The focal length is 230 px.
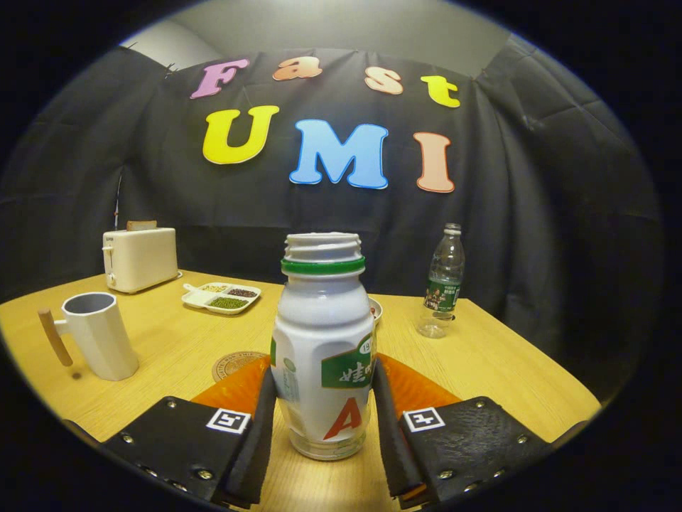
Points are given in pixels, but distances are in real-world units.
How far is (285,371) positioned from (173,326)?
326 mm

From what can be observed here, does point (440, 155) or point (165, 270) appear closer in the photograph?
point (165, 270)

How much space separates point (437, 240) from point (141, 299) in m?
0.920

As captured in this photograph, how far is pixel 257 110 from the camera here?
73.4cm

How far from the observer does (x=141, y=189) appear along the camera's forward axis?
0.776 meters

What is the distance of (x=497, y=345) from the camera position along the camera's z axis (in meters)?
0.317

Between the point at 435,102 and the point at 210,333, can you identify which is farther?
the point at 435,102

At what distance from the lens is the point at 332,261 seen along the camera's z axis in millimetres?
98

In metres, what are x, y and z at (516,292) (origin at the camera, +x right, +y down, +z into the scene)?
(0.622, 0.138, 0.644)

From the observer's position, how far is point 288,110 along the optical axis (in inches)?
28.92

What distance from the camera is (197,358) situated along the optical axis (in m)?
0.230

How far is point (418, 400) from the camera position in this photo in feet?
0.265

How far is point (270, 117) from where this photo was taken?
29.05 inches

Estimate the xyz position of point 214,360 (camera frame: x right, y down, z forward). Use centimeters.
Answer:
(-15.9, 15.0, 23.5)

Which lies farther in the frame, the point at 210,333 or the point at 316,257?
the point at 210,333

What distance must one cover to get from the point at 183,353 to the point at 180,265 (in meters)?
0.742

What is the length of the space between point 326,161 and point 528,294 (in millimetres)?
873
